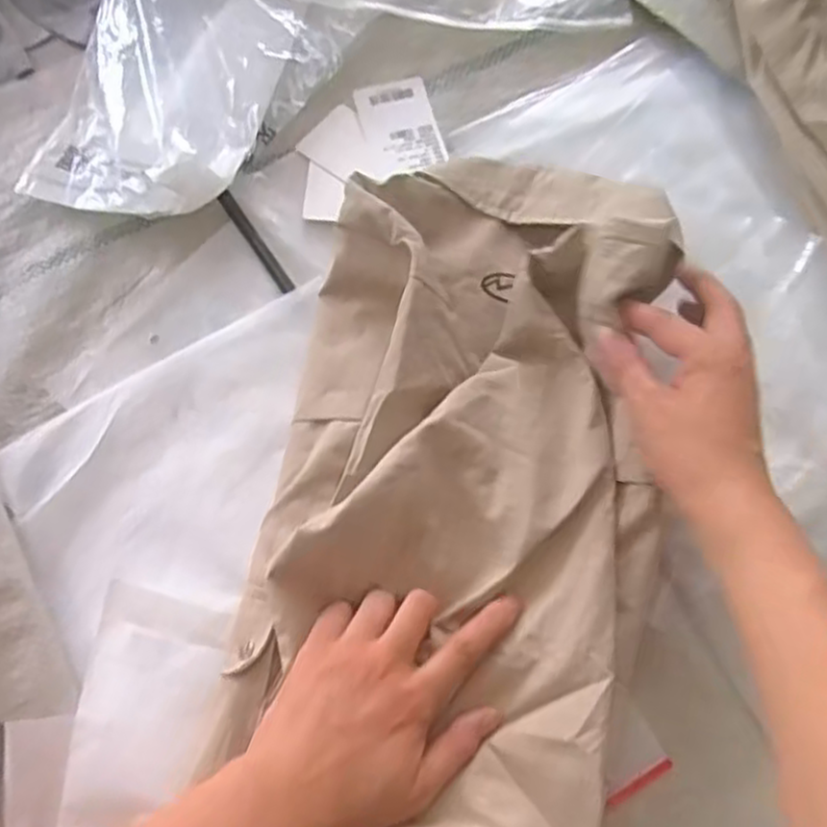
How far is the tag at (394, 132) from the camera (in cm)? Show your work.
Edge pixels: (385, 83), (414, 171)
Actual size ≈ 7.9 cm
Apparent size = √((414 − 385)² + (171 − 83)²) = 93 px
Focal length ≈ 770 px
Distance = focal length × actual size ÷ apparent size = 770 × 7.9 ÷ 93 = 65.4 cm
